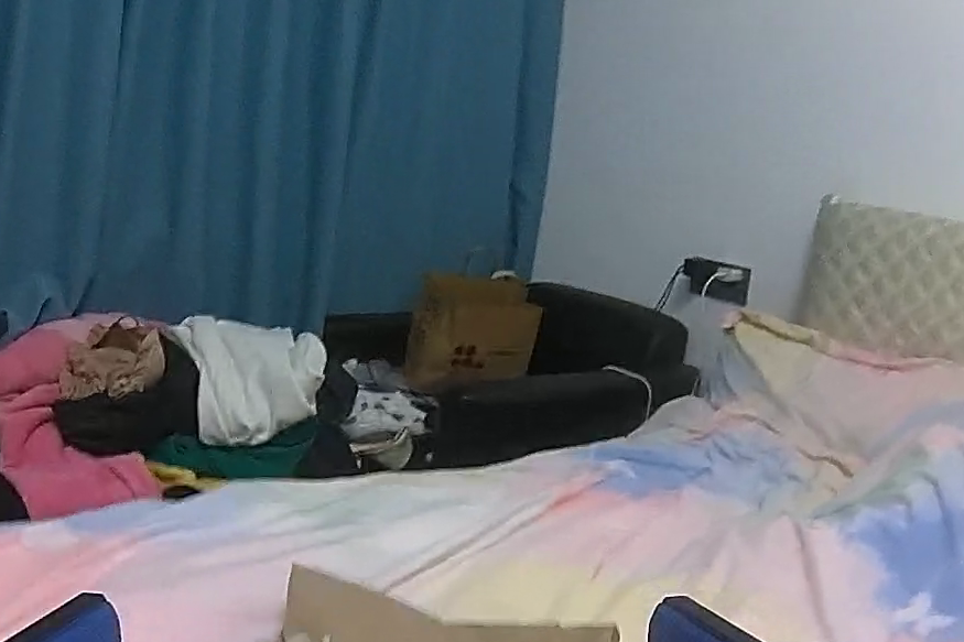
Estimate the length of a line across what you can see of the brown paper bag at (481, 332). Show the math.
True size: about 31.8 cm
Opposite edges: (410, 332), (537, 332)
Apparent size = 537 - 410 = 127 px
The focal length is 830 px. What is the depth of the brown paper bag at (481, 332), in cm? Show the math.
Depth = focal length * true size / apparent size = 830 * 31.8 / 127 = 207.8 cm
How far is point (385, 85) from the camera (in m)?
2.018
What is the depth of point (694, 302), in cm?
182.7
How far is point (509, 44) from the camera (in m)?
2.129
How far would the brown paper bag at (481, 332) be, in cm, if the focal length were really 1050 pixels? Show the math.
Depth = focal length * true size / apparent size = 1050 * 31.8 / 127 = 262.9 cm
